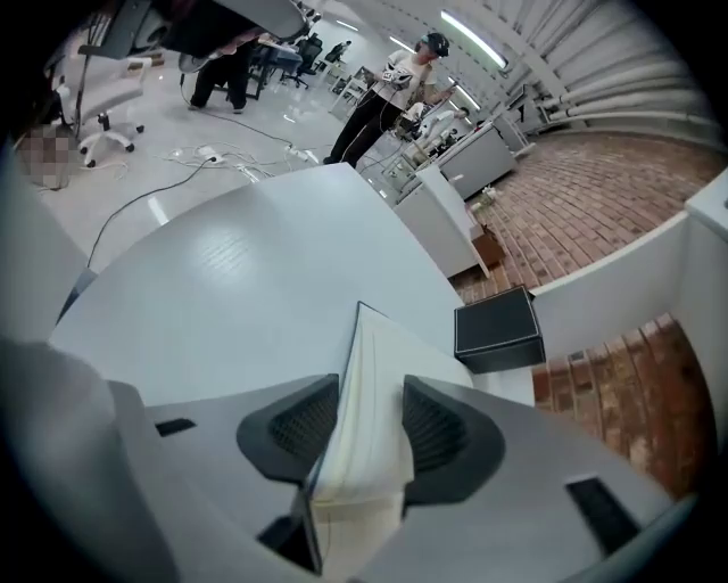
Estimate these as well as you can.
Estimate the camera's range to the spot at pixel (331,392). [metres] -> 0.098m
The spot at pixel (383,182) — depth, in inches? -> 84.0in
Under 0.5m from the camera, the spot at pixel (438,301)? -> yes
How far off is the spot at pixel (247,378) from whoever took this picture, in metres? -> 0.079m
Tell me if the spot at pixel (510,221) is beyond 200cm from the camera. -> no
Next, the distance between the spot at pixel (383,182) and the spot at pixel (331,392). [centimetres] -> 258.5cm
